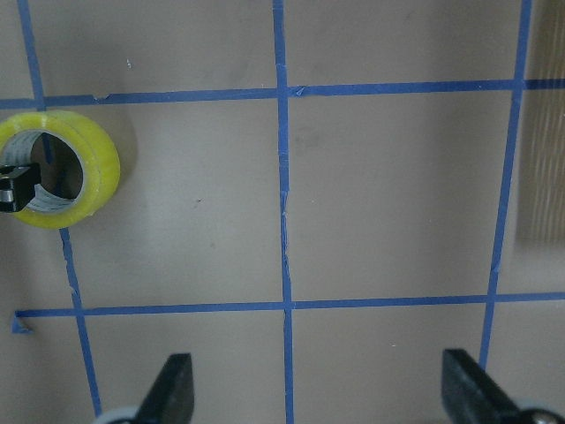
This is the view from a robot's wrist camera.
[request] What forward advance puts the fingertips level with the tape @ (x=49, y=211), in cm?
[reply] About 24.9cm along the axis.
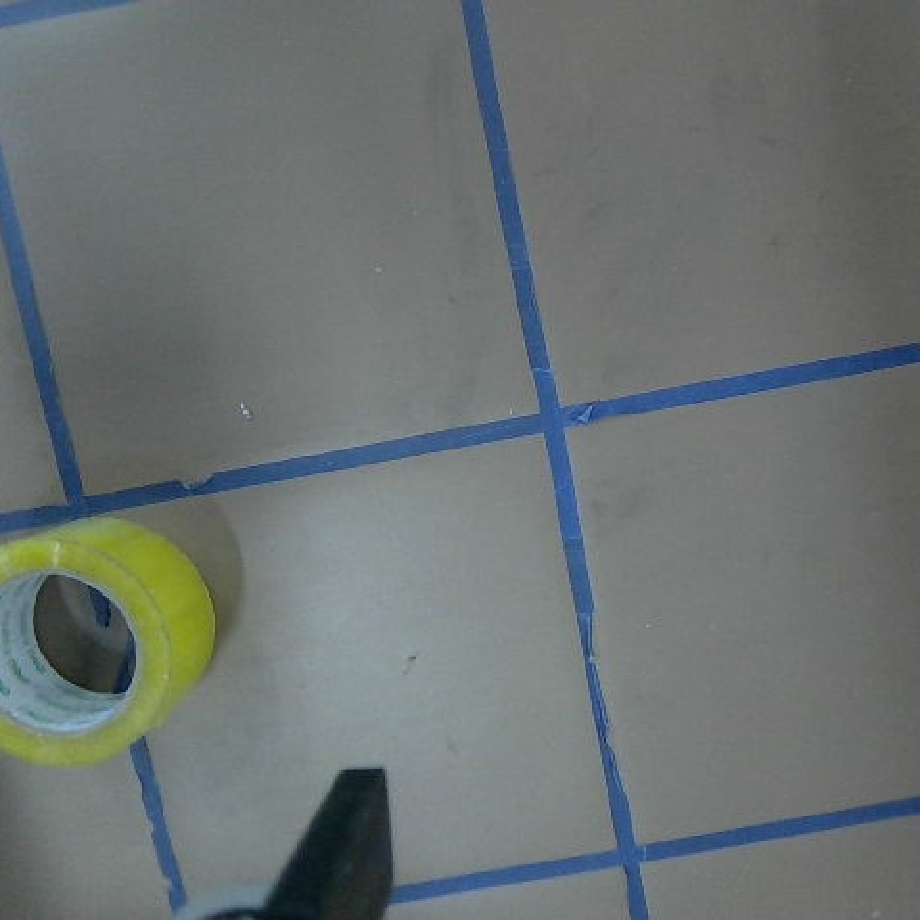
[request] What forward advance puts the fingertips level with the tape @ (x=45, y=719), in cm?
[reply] About 25.8cm along the axis.
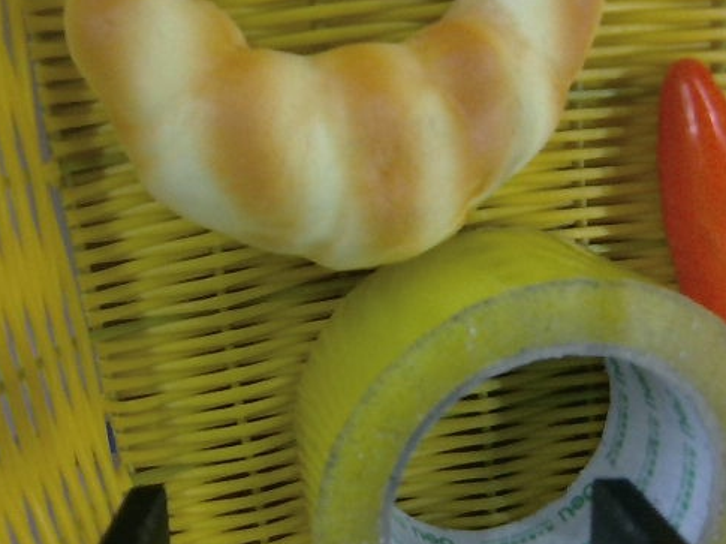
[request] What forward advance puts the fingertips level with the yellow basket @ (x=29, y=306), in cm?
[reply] About 0.9cm along the axis.
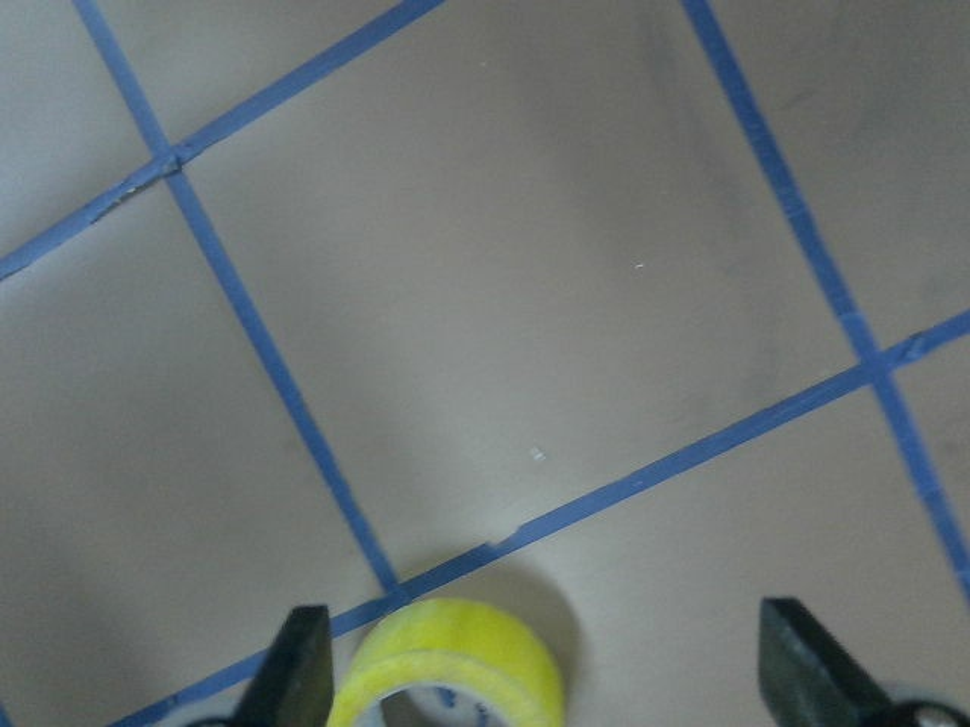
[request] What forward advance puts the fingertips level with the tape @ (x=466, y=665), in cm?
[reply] About 12.7cm along the axis.
